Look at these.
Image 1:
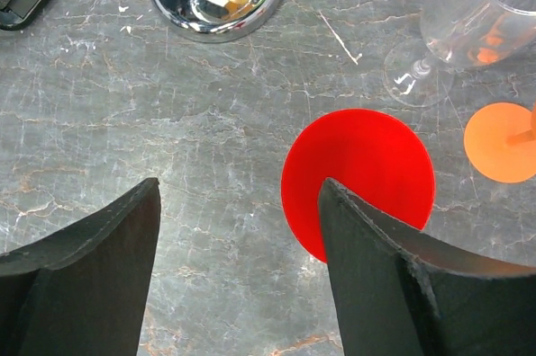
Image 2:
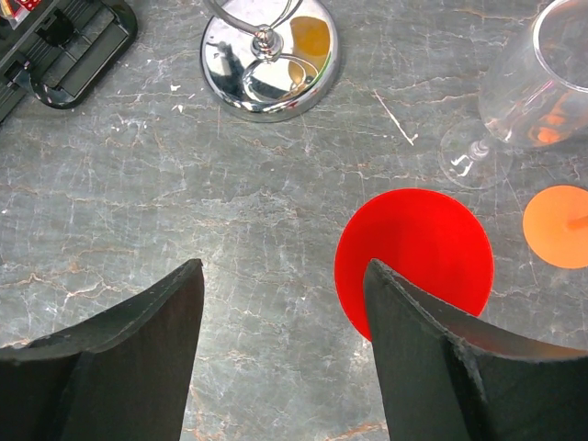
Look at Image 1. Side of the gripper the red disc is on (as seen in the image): right
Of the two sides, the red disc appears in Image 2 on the right.
